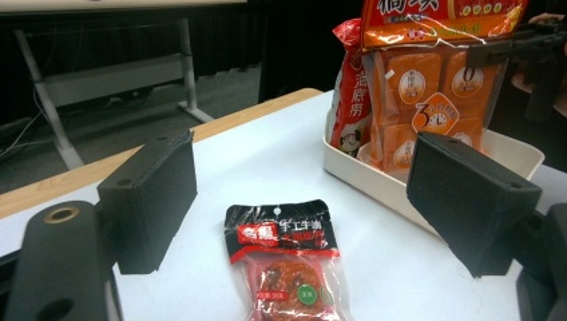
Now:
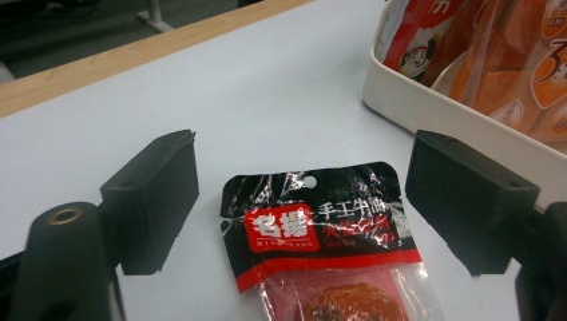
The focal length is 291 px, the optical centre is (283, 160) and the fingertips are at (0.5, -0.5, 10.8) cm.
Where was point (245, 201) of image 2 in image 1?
[238, 219]
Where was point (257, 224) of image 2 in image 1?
[244, 231]
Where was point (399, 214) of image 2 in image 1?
[329, 230]
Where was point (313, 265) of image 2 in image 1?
[273, 253]
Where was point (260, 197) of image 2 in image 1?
[247, 218]
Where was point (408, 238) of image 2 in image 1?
[332, 243]
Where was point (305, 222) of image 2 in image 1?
[272, 232]
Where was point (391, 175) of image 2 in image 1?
[325, 208]
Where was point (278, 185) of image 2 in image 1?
[259, 212]
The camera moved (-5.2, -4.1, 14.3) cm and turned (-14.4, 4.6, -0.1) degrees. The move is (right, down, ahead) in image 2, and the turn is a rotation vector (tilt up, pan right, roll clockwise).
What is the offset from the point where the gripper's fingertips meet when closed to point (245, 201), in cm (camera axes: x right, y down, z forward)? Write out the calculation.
In image 1: (238, 219)
Lens distortion: small
Corrected for the turn = (238, 219) rotated by (14.4, -4.6, 0.1) degrees = (215, 145)
Parallax in y = 145 - 201 = -56 px
Pixels from centre = 145 - 160 = -15 px
Depth = (focal length * move down - pixels from centre * move ahead) / parallax = (291 * (-4.1) - (-15) * 14.3) / (-56) = (-1193.1 - (-214.5)) / (-56) = -978.6 / (-56) = 17.5 cm
Right of the camera = (x - centre x) * depth / focal length = (245 - 283) * 17.5 / 291 = -2.3 cm
Down from the camera = (y - centre y) * depth / focal length = (201 - 160) * 17.5 / 291 = 2.5 cm
From the fingertips = (right, down, depth) - fingertips = (-2.3, 2.5, 17.5) - (0.5, -0.5, 10.8) = (-2.8, 3.0, 6.7) cm
Would the fingertips close on that exact spot? no
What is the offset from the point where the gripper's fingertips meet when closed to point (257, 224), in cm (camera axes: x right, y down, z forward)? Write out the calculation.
In image 1: (244, 231)
Lens distortion: small
Corrected for the turn = (244, 231) rotated by (14.4, -4.6, 0.1) degrees = (221, 157)
Parallax in y = 157 - 224 = -67 px
Pixels from centre = 157 - 160 = -3 px
Depth = (focal length * move down - pixels from centre * move ahead) / parallax = (291 * (-4.1) - (-3) * 14.3) / (-67) = (-1193.1 - (-42.9)) / (-67) = -1150.2 / (-67) = 17.2 cm
Right of the camera = (x - centre x) * depth / focal length = (257 - 283) * 17.2 / 291 = -1.5 cm
Down from the camera = (y - centre y) * depth / focal length = (224 - 160) * 17.2 / 291 = 3.8 cm
From the fingertips = (right, down, depth) - fingertips = (-1.5, 3.8, 17.2) - (0.5, -0.5, 10.8) = (-2.0, 4.3, 6.4) cm
Would the fingertips close on that exact spot? no
